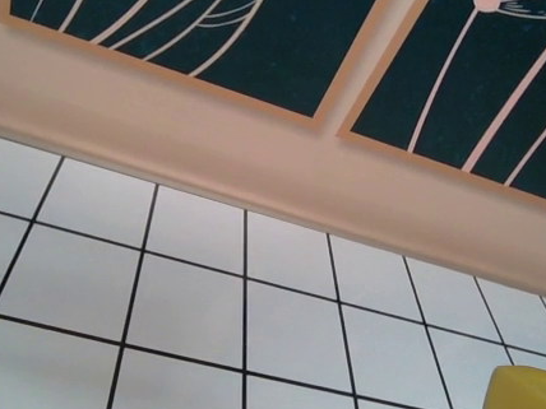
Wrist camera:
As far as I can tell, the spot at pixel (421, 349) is 0.507m from the camera.
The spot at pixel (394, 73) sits 0.500m from the camera.
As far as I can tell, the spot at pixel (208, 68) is 0.488m from the camera.
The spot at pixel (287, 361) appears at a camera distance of 0.431m.
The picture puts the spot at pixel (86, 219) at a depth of 0.453m.
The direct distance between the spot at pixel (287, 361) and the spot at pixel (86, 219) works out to 0.221m.
